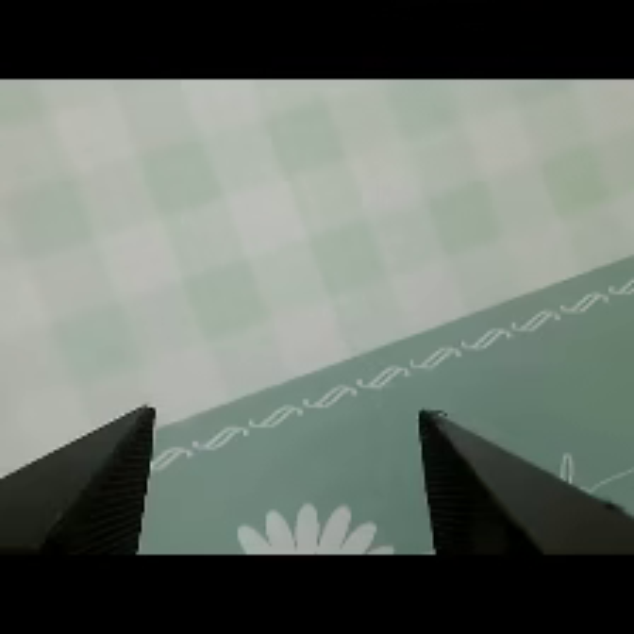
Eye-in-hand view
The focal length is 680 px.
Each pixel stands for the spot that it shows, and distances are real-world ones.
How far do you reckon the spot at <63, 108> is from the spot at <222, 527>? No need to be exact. 25 centimeters
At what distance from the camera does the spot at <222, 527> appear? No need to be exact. 39 centimeters
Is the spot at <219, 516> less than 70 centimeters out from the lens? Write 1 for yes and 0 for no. 1
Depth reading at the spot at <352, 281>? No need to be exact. 40 centimeters
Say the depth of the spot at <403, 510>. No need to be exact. 41 centimeters
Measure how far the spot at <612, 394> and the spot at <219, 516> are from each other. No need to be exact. 26 centimeters
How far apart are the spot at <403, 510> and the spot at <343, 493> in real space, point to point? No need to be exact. 4 centimeters
